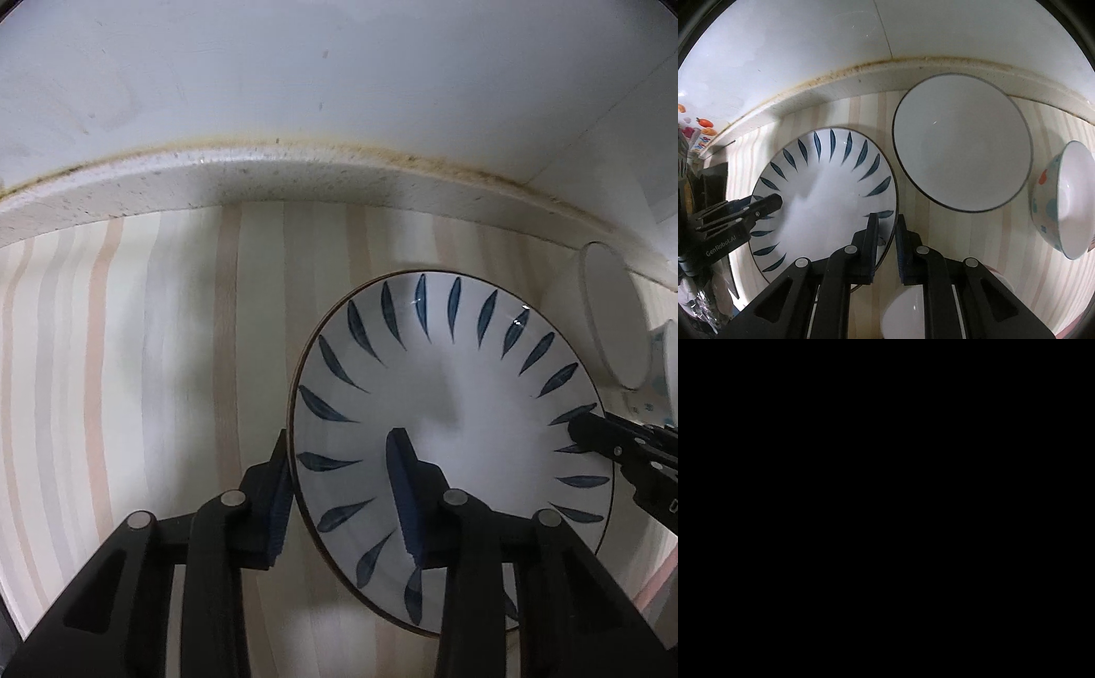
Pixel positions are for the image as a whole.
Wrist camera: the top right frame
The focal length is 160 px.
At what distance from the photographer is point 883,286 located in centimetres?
14.5

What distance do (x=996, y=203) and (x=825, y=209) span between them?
149mm

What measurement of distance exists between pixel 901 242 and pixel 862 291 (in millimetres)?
121

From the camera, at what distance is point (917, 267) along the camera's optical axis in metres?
0.067

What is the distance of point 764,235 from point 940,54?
281 millimetres

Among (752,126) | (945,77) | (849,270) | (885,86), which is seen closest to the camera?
(849,270)

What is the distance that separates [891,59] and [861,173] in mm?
128

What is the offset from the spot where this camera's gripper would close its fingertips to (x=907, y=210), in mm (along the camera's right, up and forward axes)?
(20, 3, 26)

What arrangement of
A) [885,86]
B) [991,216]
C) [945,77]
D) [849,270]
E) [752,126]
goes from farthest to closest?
[752,126] → [885,86] → [991,216] → [945,77] → [849,270]

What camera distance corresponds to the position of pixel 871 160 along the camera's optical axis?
0.142m

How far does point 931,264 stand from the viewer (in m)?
0.064

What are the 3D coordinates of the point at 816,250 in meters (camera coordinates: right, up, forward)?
(-0.072, -0.077, 0.142)

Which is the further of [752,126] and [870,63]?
[752,126]

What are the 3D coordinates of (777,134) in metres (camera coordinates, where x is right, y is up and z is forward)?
(-0.182, 0.071, 0.216)

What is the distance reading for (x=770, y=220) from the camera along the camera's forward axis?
0.492ft

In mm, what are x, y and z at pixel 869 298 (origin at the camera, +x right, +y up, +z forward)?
(-19, -140, 145)

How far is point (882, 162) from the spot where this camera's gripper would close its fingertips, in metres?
0.049

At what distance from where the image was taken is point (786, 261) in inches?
5.34

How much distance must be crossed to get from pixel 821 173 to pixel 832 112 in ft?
0.290

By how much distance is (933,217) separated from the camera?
14.8cm

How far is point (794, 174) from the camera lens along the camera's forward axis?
16.3 centimetres

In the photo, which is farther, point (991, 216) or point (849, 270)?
point (991, 216)

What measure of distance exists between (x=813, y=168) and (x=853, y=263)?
4.93 inches

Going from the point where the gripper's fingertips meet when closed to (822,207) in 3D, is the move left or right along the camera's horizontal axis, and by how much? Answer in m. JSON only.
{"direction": "left", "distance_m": 0.065}

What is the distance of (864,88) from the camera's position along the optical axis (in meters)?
0.173

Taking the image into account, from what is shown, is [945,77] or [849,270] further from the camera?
[945,77]

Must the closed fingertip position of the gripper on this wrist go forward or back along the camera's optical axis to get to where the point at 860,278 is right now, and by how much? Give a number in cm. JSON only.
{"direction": "back", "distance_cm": 6.7}
